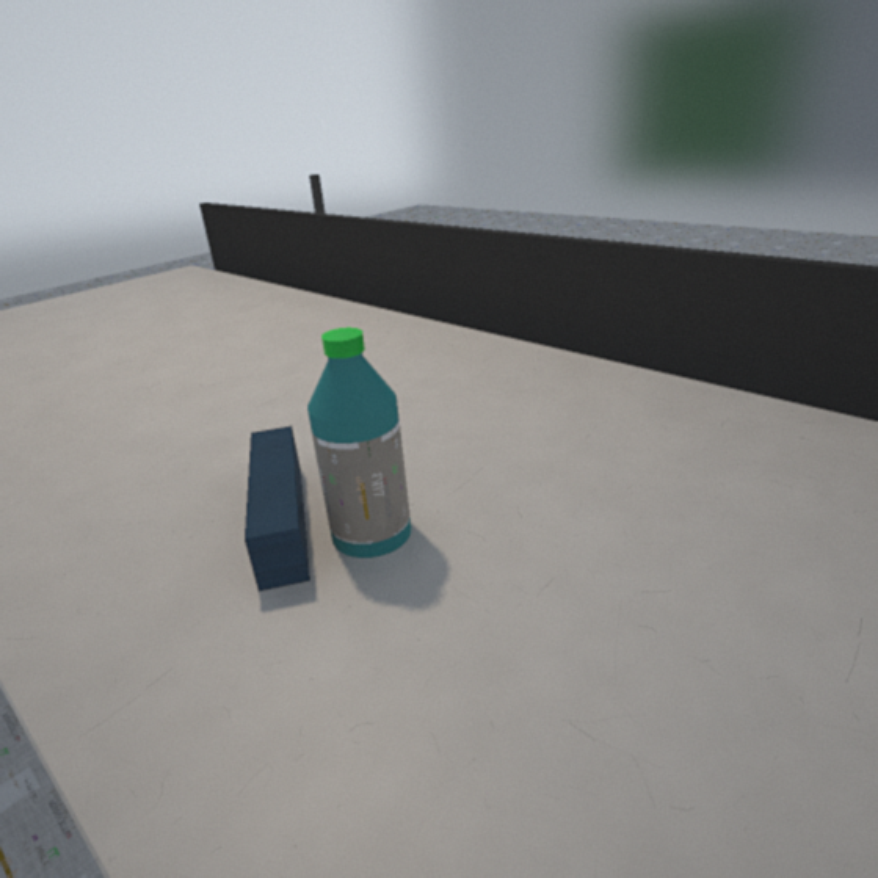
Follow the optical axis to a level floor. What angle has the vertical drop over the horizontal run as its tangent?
28 deg
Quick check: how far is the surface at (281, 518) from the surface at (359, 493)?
6.2 centimetres
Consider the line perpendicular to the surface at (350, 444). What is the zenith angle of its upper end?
90 deg
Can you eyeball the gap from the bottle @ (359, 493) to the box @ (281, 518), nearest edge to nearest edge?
2.0 centimetres
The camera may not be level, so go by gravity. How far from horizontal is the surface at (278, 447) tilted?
0 deg
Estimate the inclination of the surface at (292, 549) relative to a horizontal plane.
90 deg
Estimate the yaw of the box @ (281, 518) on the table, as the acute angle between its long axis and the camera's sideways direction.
77 deg
